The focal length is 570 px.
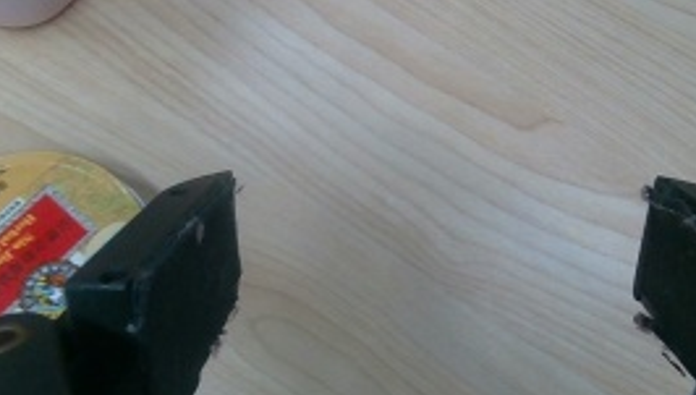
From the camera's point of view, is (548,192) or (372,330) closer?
(372,330)

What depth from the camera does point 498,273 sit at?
0.673 feet

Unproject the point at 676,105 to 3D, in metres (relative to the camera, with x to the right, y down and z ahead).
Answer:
(0.142, -0.039, 0.235)

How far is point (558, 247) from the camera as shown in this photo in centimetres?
21.1

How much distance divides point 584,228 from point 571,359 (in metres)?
0.05

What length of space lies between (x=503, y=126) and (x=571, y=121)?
1.18 inches

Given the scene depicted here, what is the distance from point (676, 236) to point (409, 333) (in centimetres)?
12.0

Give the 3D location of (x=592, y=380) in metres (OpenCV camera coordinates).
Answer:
(0.087, 0.065, 0.198)

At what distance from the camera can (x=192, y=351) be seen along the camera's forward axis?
83mm

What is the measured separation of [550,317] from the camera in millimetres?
203

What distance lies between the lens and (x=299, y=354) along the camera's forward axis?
0.19 meters

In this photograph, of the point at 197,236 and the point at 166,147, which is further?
the point at 166,147

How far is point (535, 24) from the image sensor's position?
0.783ft

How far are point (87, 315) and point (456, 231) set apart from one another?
15.6 cm

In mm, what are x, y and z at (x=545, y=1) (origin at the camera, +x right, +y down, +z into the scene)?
(87, -86, 243)

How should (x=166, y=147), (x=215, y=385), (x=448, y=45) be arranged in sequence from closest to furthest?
(x=215, y=385)
(x=166, y=147)
(x=448, y=45)

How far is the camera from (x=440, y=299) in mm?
200

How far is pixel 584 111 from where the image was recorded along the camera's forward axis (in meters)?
0.23

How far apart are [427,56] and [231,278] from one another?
156mm

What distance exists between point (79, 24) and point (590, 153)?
20.3cm

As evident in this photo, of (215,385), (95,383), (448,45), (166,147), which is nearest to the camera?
(95,383)

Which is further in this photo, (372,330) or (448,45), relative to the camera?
(448,45)

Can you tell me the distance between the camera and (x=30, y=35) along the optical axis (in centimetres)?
21.2
